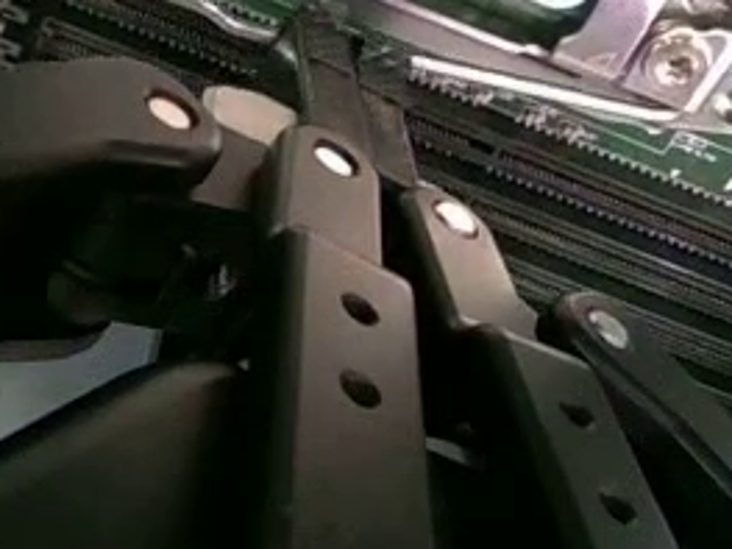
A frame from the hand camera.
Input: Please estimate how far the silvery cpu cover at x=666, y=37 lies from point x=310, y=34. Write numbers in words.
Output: Five centimetres.
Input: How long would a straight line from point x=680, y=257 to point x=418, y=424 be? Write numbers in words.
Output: Ten centimetres.
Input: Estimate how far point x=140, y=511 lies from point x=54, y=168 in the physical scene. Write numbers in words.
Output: Three centimetres.
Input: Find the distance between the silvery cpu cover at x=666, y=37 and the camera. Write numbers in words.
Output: Fifteen centimetres.
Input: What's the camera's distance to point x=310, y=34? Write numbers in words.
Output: Fifteen centimetres.
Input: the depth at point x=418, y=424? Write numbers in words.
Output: Eight centimetres.
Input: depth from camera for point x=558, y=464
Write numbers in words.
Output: Nine centimetres.
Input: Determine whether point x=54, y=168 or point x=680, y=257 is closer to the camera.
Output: Point x=54, y=168.
